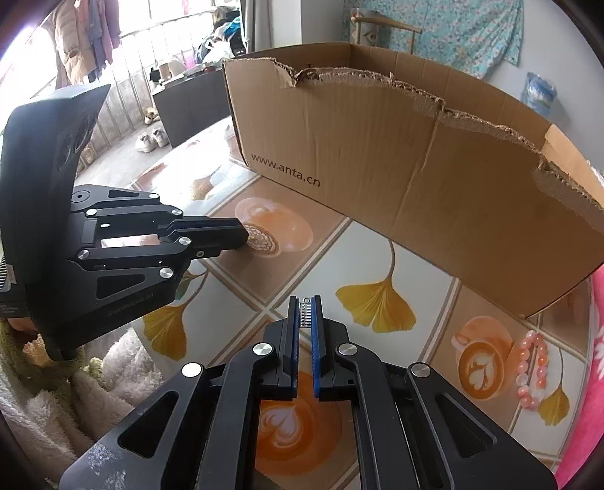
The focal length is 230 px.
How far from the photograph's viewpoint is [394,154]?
113mm

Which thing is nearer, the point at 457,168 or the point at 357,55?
the point at 457,168

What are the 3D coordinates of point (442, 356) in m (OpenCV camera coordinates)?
(0.083, 0.067, 0.114)

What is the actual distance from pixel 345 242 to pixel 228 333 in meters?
0.10

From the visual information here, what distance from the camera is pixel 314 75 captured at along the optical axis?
4.02 inches

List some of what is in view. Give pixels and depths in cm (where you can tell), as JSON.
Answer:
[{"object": "cardboard box", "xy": [396, 158], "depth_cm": 11.5}, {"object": "pink bead bracelet", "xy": [532, 369]}, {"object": "small rhinestone hair clip", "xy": [305, 312]}, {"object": "desk", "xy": [408, 264], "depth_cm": 15.3}]

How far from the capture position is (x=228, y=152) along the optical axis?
243 millimetres

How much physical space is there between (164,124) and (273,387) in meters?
1.49

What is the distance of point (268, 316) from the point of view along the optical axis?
134 mm

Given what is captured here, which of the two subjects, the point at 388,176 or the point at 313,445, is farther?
the point at 388,176

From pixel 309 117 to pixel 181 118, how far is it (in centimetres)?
138.3

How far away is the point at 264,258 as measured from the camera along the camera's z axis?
0.522 ft

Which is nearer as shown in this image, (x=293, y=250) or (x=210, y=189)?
(x=293, y=250)

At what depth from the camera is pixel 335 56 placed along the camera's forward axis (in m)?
0.22

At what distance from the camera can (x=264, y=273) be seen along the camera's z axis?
0.15m

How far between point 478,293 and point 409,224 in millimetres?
78

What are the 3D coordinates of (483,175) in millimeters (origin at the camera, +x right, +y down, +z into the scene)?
(85, -35, 85)

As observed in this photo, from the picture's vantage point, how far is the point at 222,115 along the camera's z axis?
3.938ft
